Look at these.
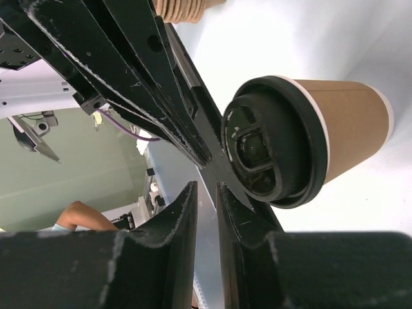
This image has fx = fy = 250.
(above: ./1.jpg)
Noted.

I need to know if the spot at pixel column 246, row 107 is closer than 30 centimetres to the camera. Yep.
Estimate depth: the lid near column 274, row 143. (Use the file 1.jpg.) Around 13.7 centimetres.
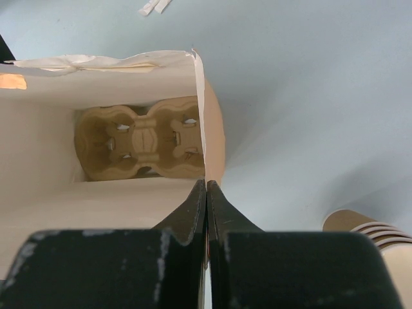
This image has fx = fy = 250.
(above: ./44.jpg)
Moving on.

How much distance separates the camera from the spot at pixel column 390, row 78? Around 35.4 centimetres.
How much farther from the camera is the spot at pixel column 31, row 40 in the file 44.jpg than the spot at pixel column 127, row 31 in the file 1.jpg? 27.2 centimetres.
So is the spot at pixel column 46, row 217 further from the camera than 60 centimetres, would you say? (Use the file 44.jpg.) Nope.
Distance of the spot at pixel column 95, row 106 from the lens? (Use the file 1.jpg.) Around 19.1 centimetres.
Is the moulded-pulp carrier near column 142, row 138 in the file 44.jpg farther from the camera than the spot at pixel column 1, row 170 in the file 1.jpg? Nope.
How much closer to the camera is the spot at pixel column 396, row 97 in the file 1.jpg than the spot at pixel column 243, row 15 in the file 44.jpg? 18.6 centimetres.
